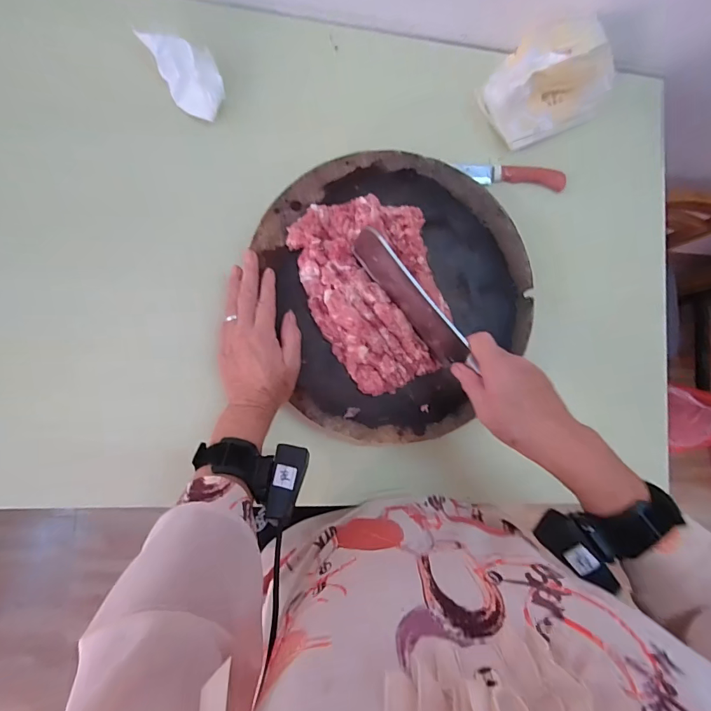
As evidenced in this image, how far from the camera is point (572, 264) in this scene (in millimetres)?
543

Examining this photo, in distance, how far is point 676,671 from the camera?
7.24 inches

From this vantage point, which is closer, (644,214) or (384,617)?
(384,617)

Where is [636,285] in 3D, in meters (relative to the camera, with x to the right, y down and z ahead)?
(0.373, -0.093, 0.537)

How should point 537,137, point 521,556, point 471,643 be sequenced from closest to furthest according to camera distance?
point 471,643, point 521,556, point 537,137

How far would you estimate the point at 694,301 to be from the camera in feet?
3.958

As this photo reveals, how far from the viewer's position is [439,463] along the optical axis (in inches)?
20.62

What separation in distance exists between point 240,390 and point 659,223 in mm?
593

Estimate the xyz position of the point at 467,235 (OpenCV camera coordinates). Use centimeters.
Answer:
(13.3, -14.2, 47.8)

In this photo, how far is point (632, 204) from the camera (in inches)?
21.33

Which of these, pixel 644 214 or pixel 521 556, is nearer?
pixel 521 556

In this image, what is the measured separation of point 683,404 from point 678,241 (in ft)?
1.399

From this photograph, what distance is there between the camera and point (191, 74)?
457mm

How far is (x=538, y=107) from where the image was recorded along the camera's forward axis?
507 mm

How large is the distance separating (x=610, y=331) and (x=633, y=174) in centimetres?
21.1

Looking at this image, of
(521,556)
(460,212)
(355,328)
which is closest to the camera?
(521,556)

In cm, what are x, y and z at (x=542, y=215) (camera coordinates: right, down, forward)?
(24.9, -18.6, 53.9)

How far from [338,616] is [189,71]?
552mm

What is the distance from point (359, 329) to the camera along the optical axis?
0.424 m

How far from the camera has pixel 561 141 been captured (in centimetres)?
53.2

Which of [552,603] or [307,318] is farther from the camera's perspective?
[307,318]

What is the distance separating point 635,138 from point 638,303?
0.212 meters

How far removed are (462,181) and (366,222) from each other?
0.446 ft
